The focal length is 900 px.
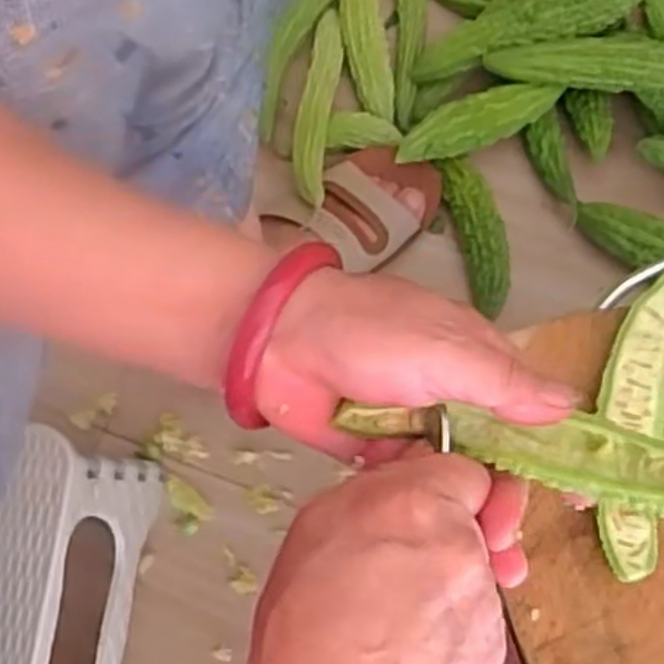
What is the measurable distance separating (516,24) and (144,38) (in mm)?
406

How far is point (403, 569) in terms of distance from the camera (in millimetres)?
281

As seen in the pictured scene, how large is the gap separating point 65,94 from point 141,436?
360 mm

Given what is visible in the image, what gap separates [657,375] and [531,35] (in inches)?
14.35

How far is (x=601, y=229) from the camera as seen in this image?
2.245ft

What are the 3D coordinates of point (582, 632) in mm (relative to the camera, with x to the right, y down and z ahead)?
(115, 138, 411)

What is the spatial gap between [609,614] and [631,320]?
0.14 meters

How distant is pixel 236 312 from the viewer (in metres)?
0.32

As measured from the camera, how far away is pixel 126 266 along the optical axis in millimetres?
315

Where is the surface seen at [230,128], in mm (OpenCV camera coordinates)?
(-52, -105, 466)

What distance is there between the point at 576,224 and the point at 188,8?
41.1 cm

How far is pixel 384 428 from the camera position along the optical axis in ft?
1.10

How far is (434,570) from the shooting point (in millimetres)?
282

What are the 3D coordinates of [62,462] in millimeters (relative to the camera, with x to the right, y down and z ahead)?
(-148, 72, 494)

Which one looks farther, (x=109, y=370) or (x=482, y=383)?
(x=109, y=370)

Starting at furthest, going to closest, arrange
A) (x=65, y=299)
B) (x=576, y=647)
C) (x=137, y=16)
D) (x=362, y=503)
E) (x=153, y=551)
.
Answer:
1. (x=153, y=551)
2. (x=576, y=647)
3. (x=137, y=16)
4. (x=65, y=299)
5. (x=362, y=503)

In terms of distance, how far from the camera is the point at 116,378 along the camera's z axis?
68.6cm

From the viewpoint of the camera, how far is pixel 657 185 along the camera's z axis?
2.341ft

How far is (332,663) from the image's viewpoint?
0.890ft

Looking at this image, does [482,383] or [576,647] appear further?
[576,647]

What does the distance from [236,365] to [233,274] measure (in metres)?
0.03

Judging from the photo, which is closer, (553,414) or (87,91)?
(553,414)

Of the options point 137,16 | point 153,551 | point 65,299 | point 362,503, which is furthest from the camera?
point 153,551
